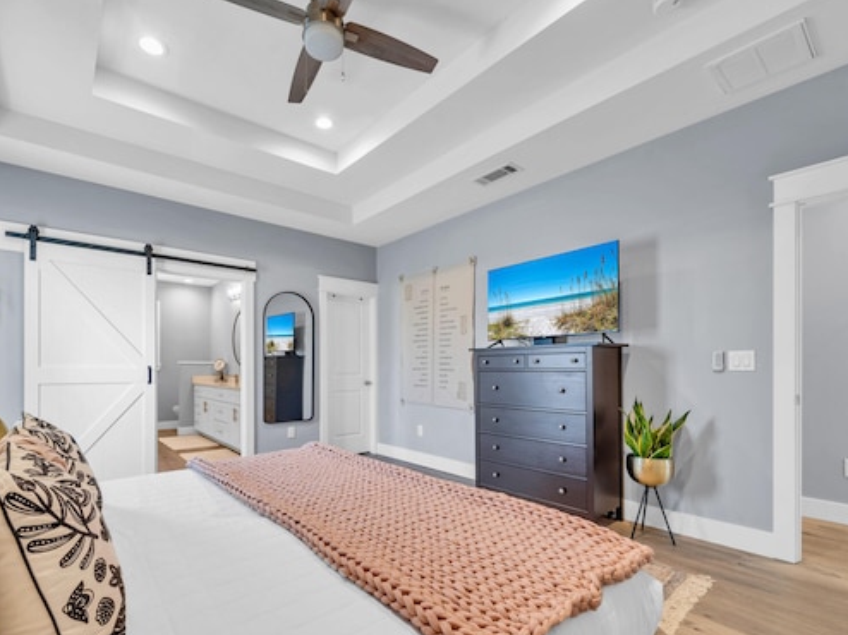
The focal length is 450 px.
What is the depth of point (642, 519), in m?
2.832
